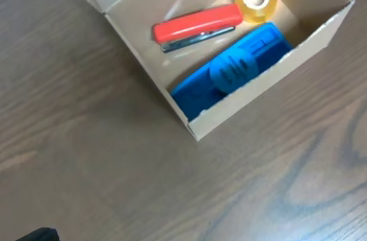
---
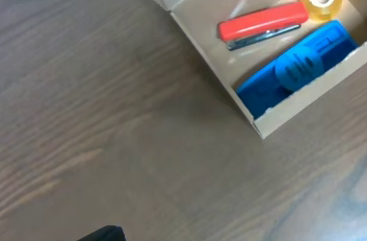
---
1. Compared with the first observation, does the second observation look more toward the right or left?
Left.
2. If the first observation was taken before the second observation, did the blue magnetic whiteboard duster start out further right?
No.
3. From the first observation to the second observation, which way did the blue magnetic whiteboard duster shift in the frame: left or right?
Right.
